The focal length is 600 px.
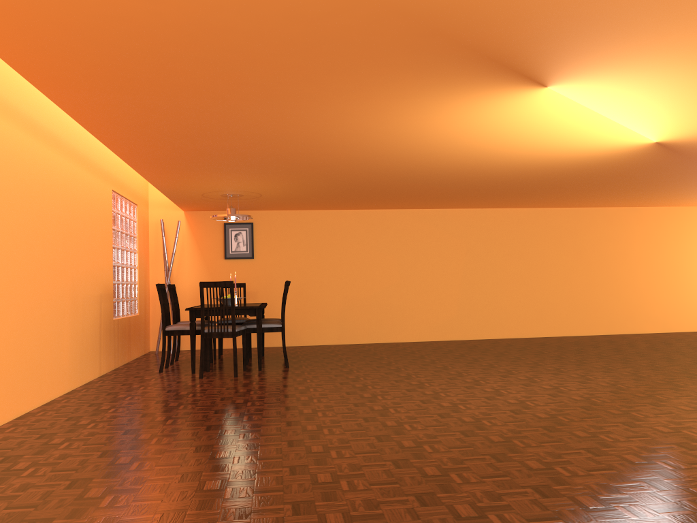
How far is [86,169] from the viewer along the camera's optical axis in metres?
5.00

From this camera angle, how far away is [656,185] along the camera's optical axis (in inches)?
251

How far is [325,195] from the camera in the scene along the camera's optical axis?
6.51 m

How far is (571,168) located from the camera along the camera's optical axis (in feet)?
17.4

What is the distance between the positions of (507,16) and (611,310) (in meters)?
6.74

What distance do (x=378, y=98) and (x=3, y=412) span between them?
2727 mm

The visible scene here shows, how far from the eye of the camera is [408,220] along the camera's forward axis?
783 cm

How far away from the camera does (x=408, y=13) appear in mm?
2199

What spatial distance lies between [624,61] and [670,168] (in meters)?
3.14

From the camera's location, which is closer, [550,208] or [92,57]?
[92,57]

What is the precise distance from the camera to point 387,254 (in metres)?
7.78

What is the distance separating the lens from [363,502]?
79.9 inches

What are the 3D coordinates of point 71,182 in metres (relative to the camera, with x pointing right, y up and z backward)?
(-2.12, 0.60, -4.62)

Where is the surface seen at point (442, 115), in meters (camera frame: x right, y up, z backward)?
(0.55, 0.85, -3.53)

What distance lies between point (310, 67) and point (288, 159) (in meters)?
1.95

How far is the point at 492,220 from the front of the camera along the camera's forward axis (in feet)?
26.1

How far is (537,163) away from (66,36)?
12.4ft

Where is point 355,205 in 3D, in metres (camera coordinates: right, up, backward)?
(0.09, 0.68, -7.33)

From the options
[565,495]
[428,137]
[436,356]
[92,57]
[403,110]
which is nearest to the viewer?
[565,495]

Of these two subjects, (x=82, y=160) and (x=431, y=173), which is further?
(x=431, y=173)

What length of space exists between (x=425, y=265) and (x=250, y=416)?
4.72 m

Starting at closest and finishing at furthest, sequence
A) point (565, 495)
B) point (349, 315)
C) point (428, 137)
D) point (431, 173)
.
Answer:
point (565, 495), point (428, 137), point (431, 173), point (349, 315)
